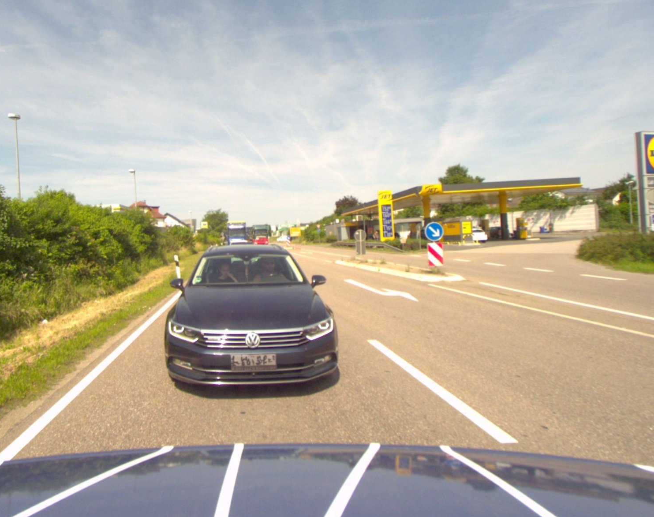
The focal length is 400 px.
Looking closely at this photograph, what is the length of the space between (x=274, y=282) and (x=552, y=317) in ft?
18.4

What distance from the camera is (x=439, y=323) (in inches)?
318

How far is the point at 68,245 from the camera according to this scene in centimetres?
1252

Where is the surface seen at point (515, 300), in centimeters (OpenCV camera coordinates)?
(426, 97, 1089)

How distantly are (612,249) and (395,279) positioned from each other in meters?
10.8

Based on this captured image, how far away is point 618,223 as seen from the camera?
190 ft

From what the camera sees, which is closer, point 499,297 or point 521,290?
point 499,297

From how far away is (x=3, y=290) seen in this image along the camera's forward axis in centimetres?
870

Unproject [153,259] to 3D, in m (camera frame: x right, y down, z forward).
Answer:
(-11.47, 0.11, 24.43)

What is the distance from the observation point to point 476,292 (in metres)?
12.1

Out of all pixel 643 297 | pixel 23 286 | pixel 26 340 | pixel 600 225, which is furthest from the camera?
pixel 600 225

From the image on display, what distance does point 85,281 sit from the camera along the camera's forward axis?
13194 millimetres

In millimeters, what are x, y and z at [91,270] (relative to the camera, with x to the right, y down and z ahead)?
(-9093, 471, 13902)

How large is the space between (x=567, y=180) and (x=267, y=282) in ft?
154

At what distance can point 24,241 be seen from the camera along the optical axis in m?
10.5

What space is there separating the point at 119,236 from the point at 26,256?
753 cm

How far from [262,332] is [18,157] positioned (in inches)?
905

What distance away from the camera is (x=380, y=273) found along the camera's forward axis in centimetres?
1706

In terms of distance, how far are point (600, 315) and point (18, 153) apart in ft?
82.4

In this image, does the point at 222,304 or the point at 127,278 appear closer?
the point at 222,304

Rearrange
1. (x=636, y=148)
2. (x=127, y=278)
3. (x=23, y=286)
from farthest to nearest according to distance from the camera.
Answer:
(x=636, y=148)
(x=127, y=278)
(x=23, y=286)

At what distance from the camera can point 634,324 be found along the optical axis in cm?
830

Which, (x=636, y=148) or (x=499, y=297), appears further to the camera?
(x=636, y=148)
